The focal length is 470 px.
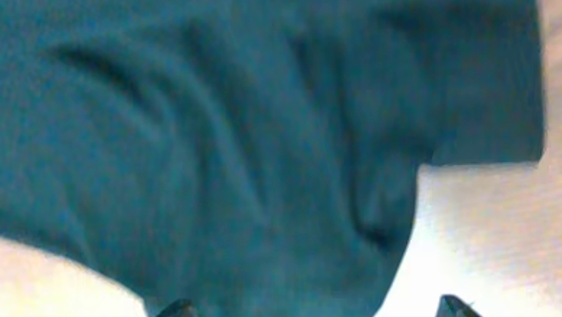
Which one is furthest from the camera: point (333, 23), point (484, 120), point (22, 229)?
point (22, 229)

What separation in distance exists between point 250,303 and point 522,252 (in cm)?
20.0

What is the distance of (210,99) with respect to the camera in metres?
0.358

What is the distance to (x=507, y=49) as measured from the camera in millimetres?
296

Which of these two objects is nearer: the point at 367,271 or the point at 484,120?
the point at 484,120

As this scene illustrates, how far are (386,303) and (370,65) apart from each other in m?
0.169

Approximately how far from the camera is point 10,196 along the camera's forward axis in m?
0.418

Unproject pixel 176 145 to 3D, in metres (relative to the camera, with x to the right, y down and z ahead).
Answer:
(-0.079, -0.010, 0.369)

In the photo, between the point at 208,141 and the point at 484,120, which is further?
the point at 208,141

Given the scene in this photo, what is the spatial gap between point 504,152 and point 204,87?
0.219m

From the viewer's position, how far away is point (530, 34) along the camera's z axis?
291mm

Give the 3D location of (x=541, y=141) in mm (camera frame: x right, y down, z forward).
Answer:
(171, -11, 295)

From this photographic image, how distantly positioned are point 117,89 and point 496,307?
325 millimetres

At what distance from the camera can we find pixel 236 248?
0.362 m

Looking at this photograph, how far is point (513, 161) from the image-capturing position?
301 mm

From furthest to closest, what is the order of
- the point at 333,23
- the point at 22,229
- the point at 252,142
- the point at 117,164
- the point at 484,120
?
the point at 22,229
the point at 117,164
the point at 252,142
the point at 333,23
the point at 484,120

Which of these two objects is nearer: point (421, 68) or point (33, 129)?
point (421, 68)

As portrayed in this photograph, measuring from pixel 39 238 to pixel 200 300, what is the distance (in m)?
0.154

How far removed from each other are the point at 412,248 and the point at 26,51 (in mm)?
346

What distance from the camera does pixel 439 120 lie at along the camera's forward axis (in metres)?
0.311

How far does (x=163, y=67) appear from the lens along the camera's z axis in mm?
366

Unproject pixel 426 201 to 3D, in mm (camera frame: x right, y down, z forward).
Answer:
(102, 30, 319)

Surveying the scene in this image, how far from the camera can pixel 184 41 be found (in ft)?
1.181
